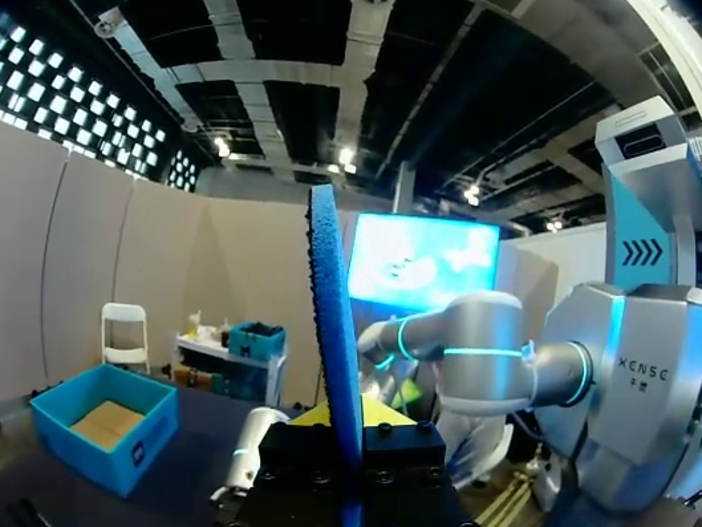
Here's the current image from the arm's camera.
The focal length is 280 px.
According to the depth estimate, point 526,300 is 8 ft from the camera.
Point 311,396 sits 7 ft from the camera.
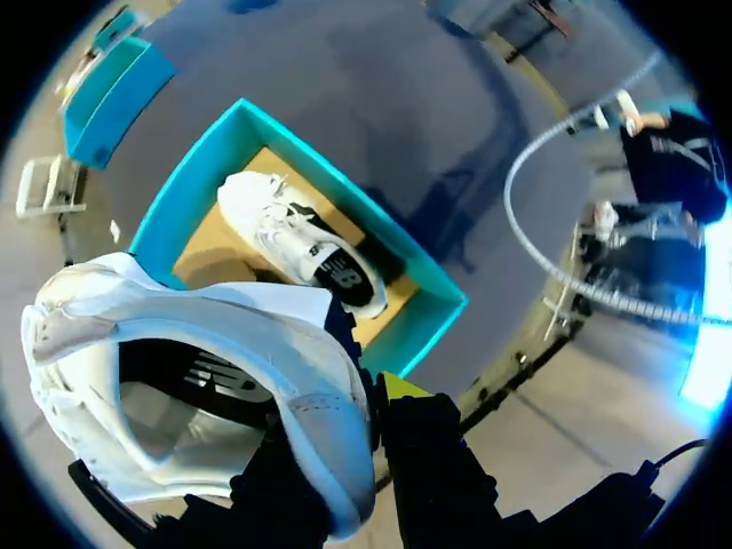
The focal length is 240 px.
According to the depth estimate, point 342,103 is 1 ft from the camera.
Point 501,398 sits 4 ft from the camera.
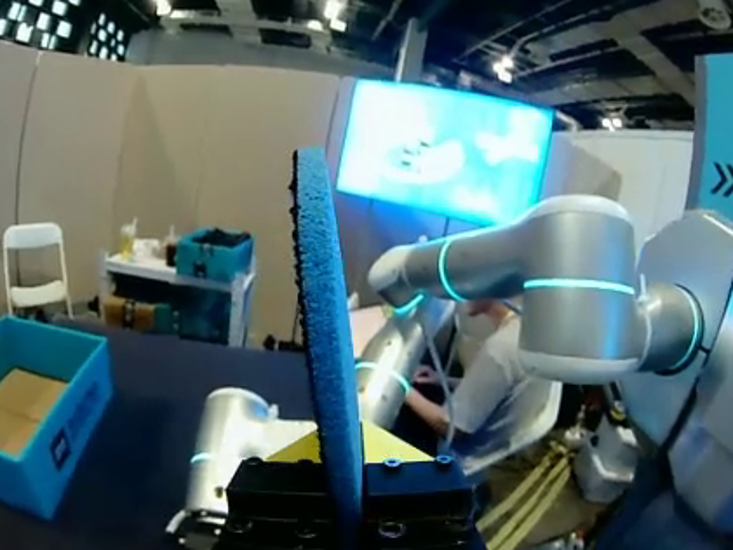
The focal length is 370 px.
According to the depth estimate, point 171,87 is 7 ft from the camera.
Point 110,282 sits 5 ft from the camera.
